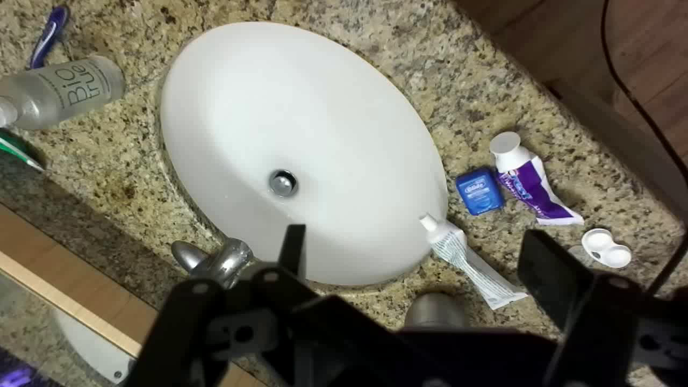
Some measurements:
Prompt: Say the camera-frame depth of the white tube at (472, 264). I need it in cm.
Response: 52.0 cm

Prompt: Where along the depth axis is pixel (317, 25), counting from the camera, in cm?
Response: 43.7 cm

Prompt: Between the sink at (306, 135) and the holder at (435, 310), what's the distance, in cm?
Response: 29.2 cm

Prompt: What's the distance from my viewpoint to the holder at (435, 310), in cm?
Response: 53.3 cm

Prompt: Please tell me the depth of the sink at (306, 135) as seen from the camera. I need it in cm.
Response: 51.7 cm

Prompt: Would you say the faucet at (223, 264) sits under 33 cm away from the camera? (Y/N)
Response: N

